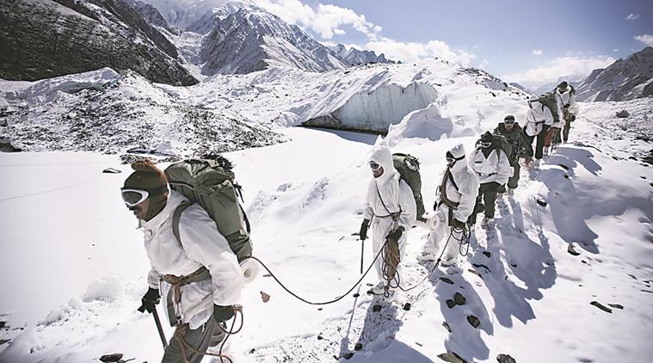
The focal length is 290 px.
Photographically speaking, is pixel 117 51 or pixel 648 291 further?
pixel 117 51

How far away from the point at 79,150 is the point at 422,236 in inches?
618

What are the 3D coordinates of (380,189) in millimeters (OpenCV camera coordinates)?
(640, 97, 3430)

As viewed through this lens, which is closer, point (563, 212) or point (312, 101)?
point (563, 212)

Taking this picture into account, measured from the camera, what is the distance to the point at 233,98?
3016cm

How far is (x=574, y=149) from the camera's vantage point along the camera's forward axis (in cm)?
813

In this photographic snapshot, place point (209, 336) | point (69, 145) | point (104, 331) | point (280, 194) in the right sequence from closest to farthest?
point (209, 336) → point (104, 331) → point (280, 194) → point (69, 145)

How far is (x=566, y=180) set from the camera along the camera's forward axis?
6.69 meters

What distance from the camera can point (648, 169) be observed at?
24.0 ft

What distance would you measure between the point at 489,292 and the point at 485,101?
42.2 ft

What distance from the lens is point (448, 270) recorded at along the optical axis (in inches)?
169

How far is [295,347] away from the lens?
9.70 ft

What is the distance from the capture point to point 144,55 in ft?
131

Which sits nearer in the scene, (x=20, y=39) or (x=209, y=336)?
(x=209, y=336)

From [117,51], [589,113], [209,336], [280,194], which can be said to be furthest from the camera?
[117,51]

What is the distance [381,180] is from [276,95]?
90.9ft

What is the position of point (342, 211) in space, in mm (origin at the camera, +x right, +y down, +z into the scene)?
(380, 690, 6746)

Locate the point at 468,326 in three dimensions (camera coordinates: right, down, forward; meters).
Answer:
(1.65, 1.69, 3.38)

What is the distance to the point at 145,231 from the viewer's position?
6.63 ft

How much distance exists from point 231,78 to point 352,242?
136 feet

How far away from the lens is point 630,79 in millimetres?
57719

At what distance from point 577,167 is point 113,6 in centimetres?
7308

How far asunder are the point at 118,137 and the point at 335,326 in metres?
15.9
